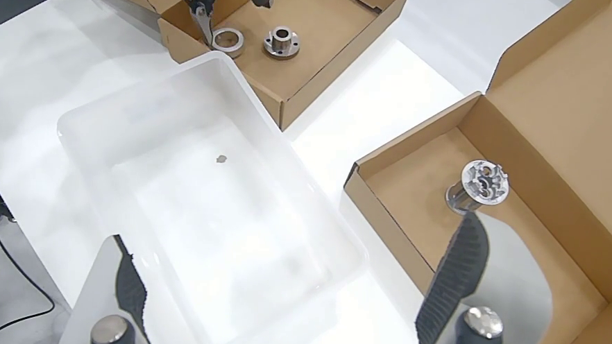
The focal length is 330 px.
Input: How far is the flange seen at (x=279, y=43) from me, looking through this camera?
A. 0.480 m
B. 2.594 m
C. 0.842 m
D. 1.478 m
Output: A.
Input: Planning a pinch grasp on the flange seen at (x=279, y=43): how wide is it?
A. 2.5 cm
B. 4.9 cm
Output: B.
